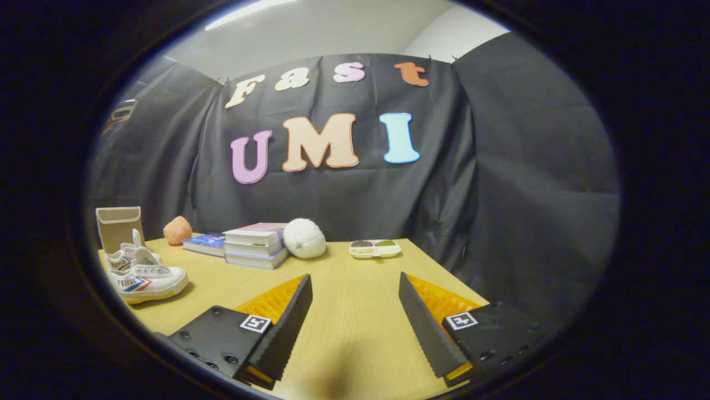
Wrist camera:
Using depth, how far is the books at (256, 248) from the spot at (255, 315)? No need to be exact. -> About 41 centimeters.
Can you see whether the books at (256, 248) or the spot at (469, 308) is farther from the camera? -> The books at (256, 248).
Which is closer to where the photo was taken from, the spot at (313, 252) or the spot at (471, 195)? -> The spot at (313, 252).
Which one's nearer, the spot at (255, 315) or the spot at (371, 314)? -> The spot at (255, 315).
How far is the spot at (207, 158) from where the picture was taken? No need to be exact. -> About 79 centimeters.
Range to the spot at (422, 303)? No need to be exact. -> About 9 centimeters.
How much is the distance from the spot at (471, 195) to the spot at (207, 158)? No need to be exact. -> About 152 centimeters.
